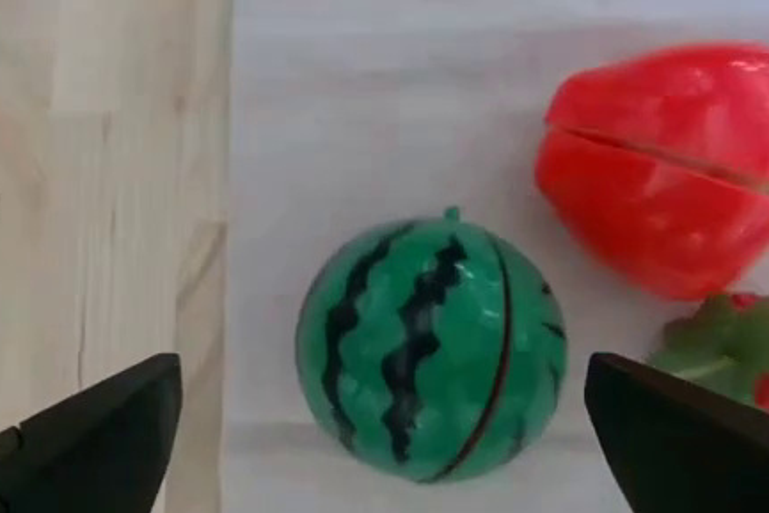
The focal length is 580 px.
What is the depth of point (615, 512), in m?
0.162
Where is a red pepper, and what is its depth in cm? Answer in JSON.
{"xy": [681, 141], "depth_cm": 12.3}
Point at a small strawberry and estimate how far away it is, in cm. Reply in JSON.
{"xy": [750, 354], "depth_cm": 13.8}
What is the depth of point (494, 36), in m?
0.175
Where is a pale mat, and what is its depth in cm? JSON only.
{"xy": [487, 25], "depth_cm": 17.5}
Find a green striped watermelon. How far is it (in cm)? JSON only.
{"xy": [432, 354], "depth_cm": 11.1}
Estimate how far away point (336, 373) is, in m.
0.119
